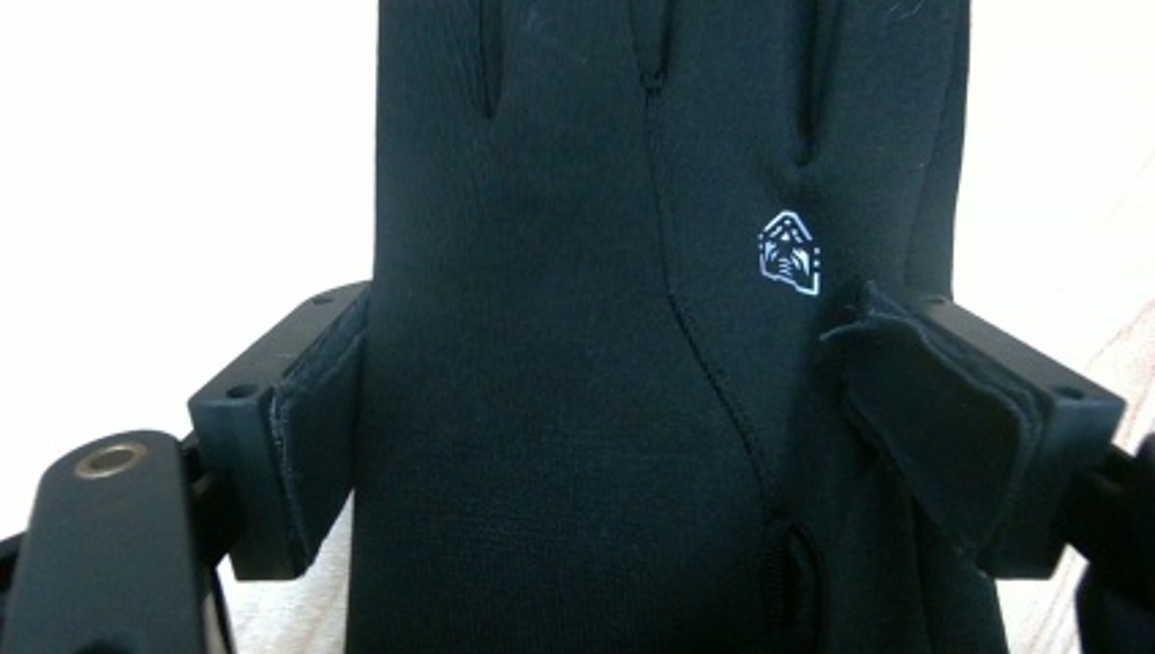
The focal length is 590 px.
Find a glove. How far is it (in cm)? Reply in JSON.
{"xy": [641, 339], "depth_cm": 9.3}
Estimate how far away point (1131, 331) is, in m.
0.116
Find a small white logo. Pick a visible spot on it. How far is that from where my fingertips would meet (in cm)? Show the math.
Where the fingertips would meet: pixel (631, 361), depth: about 11.2 cm
Small white logo: pixel (788, 252), depth: about 9.9 cm
Ahead = object depth - fingertip depth = 9.9 - 11.2 = -1.3 cm
Right of the fingertips: about 2.5 cm
Down from the fingertips: about -1.9 cm
Straight-line distance = sqrt(ahead^2 + right^2 + down^2) = sqrt((-1.3)^2 + 2.5^2 + (-1.9)^2) = 3.4 cm
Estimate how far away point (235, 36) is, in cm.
12.1
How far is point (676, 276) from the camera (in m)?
0.095
